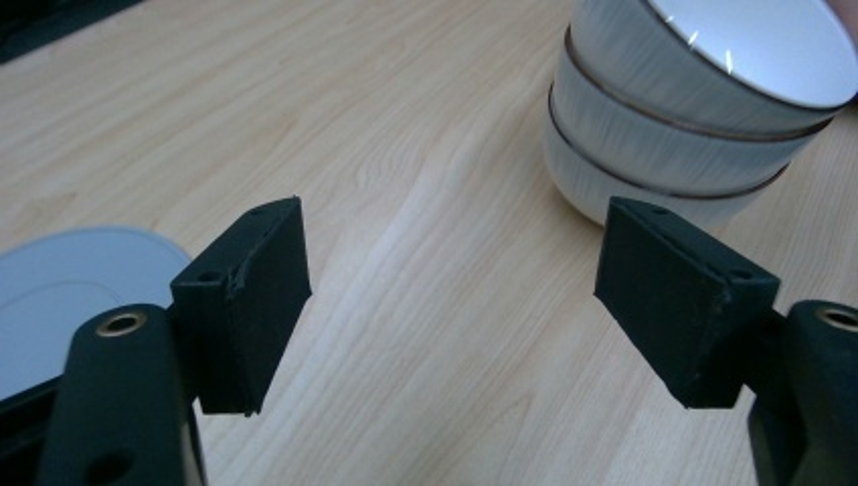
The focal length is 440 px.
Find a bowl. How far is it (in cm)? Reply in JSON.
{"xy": [674, 158], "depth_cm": 17.4}
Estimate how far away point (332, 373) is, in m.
0.210
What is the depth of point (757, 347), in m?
0.072
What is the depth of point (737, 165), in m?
0.167
